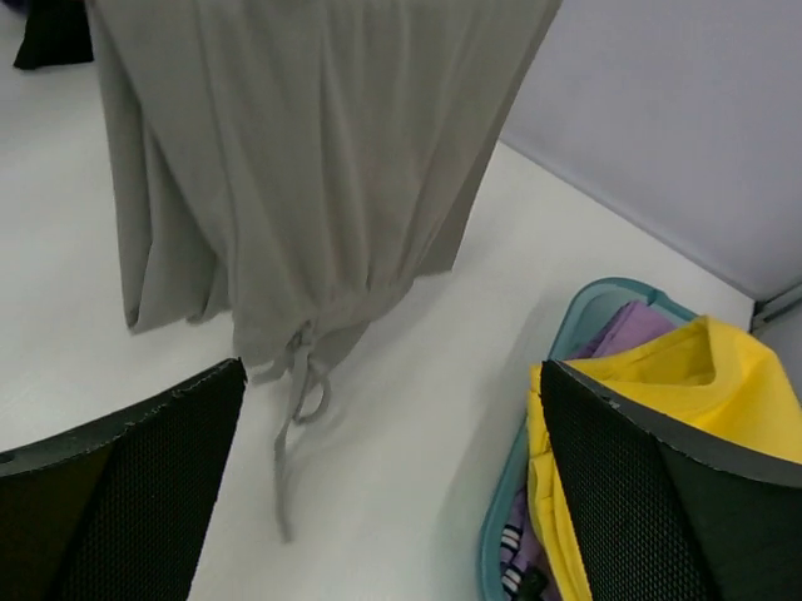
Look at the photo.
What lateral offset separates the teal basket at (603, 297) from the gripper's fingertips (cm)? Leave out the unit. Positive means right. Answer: 20.3
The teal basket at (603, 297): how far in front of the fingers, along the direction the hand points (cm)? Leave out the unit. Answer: 23.4
